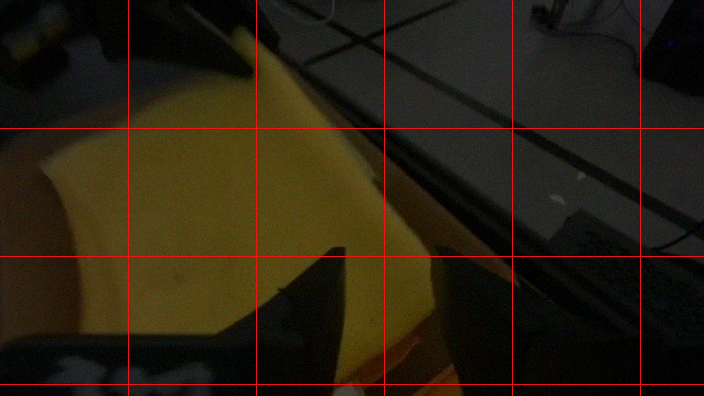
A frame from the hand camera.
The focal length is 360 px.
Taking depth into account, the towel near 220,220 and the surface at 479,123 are 1.679 m apart.
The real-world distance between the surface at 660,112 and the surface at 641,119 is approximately 0.117 m.
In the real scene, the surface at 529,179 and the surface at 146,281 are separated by 1.531 m, point to point.
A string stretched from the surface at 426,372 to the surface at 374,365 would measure 0.022 m.
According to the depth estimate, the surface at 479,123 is 1.691 m from the camera.
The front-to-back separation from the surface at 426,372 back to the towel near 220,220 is 0.049 m.
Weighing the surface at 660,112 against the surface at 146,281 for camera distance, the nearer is the surface at 146,281.
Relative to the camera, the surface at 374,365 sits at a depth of 0.152 m.
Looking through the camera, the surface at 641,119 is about 1.670 m away.
